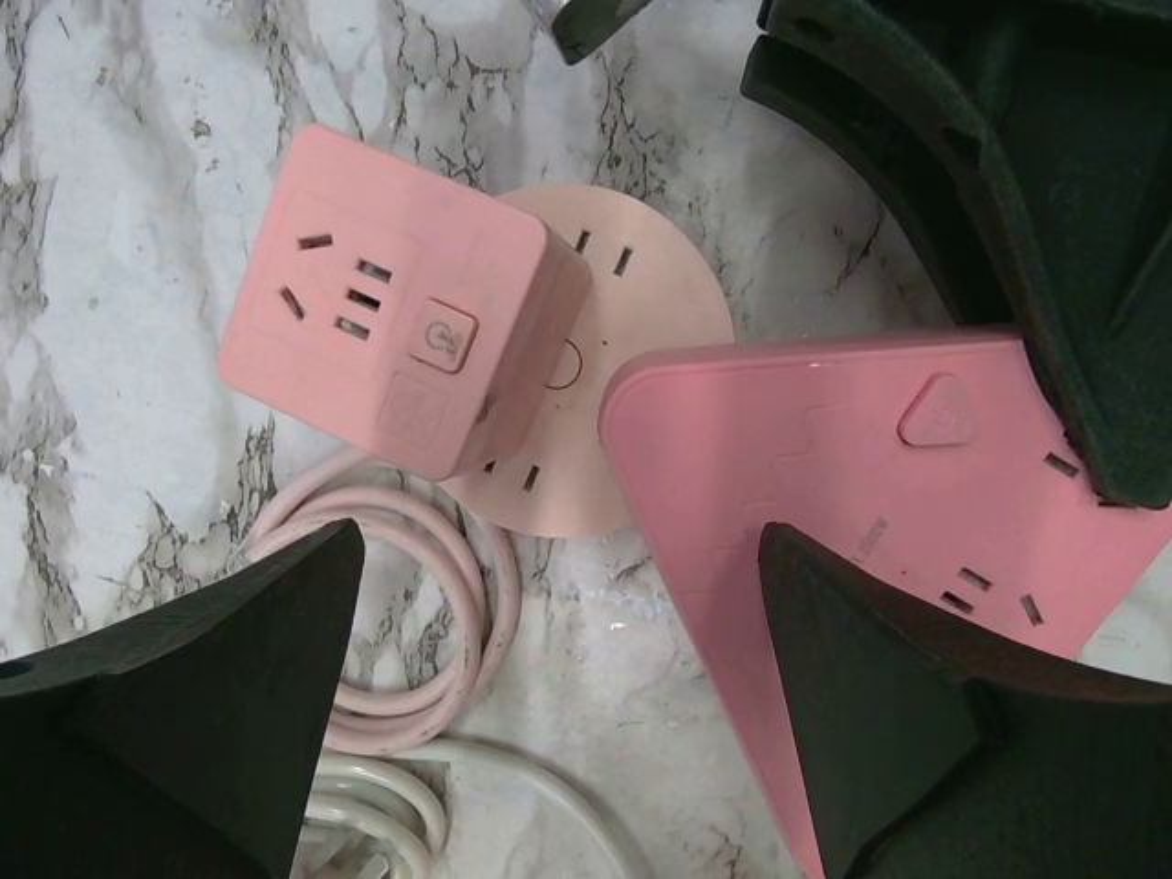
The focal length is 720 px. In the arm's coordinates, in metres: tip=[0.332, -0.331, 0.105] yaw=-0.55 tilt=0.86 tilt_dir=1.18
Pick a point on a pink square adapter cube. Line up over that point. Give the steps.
Pink square adapter cube: at (405, 312)
Spot straight below the gripper: (604, 508)
Gap right in the image ≈ -0.032 m
Gap up in the image ≈ 0.047 m
Image right, in the arm's axes = (cos(yaw), sin(yaw)) = (cos(-0.55), sin(-0.55)) = (0.853, -0.523)
Image up, in the arm's axes = (-sin(yaw), cos(yaw)) = (0.523, 0.853)
Move = gap right * image right + gap up * image up = -0.032 * (0.853, -0.523) + 0.047 * (0.523, 0.853) = (-0.003, 0.057) m
New position = tip + move = (0.332, -0.331) + (-0.003, 0.057) = (0.329, -0.274) m
Length of the move = sqrt((-0.003)^2 + 0.057^2) = 0.057 m
Already lined up (within 0.02 m)? 0.057 >= 0.02, so no
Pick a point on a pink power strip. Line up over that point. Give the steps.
Pink power strip: at (912, 453)
Spot straight below the gripper: (604, 508)
Gap right in the image ≈ 0.071 m
Gap up in the image ≈ 0.018 m
Image right, in the arm's axes = (cos(yaw), sin(yaw)) = (cos(-0.55), sin(-0.55)) = (0.853, -0.523)
Image up, in the arm's axes = (-sin(yaw), cos(yaw)) = (0.523, 0.853)
Move = gap right * image right + gap up * image up = 0.071 * (0.853, -0.523) + 0.018 * (0.523, 0.853) = (0.070, -0.022) m
New position = tip + move = (0.332, -0.331) + (0.070, -0.022) = (0.402, -0.353) m
Length of the move = sqrt(0.070^2 + (-0.022)^2) = 0.073 m
Already lined up (within 0.02 m)? 0.073 >= 0.02, so no
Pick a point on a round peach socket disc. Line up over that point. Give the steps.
Round peach socket disc: at (652, 301)
Spot straight below the gripper: (604, 508)
Gap right in the image ≈ 0.014 m
Gap up in the image ≈ 0.058 m
Image right, in the arm's axes = (cos(yaw), sin(yaw)) = (cos(-0.55), sin(-0.55)) = (0.853, -0.523)
Image up, in the arm's axes = (-sin(yaw), cos(yaw)) = (0.523, 0.853)
Move = gap right * image right + gap up * image up = 0.014 * (0.853, -0.523) + 0.058 * (0.523, 0.853) = (0.042, 0.042) m
New position = tip + move = (0.332, -0.331) + (0.042, 0.042) = (0.374, -0.289) m
Length of the move = sqrt(0.042^2 + 0.042^2) = 0.059 m
Already lined up (within 0.02 m)? 0.059 >= 0.02, so no
